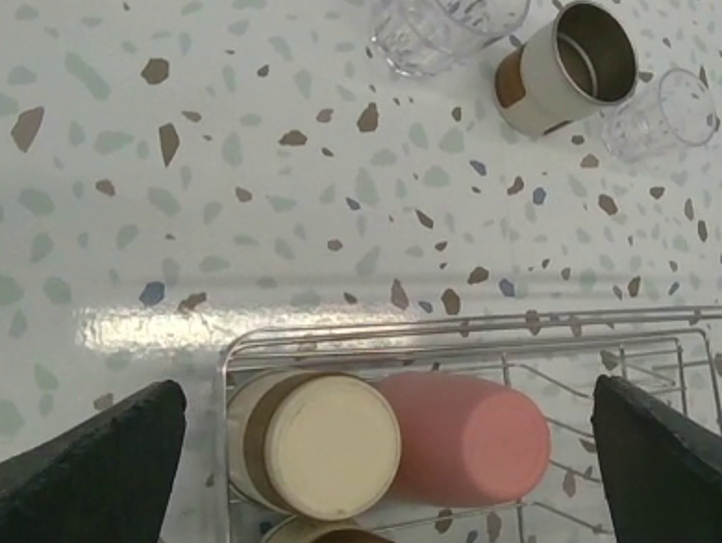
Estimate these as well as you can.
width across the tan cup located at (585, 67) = 7 cm.
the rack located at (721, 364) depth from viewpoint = 63 cm.
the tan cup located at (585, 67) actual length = 10 cm.
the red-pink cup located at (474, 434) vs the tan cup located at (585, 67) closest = The red-pink cup.
